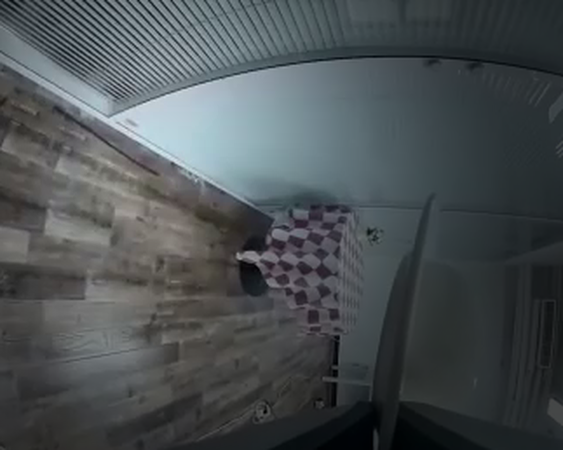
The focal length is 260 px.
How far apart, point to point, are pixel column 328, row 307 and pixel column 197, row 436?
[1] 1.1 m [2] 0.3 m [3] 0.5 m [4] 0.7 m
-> [1]
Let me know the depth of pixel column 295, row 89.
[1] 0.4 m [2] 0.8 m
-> [2]
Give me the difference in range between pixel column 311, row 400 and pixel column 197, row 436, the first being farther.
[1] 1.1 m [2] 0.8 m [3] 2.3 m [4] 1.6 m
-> [4]
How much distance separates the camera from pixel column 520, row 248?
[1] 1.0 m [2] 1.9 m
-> [2]
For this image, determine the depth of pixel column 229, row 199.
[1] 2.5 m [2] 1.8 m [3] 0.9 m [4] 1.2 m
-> [2]
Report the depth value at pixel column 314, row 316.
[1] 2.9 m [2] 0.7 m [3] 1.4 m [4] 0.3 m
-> [3]
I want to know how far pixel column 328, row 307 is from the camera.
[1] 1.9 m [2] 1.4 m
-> [2]
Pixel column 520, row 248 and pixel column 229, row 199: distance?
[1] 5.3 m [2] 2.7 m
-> [2]
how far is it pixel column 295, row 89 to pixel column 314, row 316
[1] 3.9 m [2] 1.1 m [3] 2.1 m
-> [2]
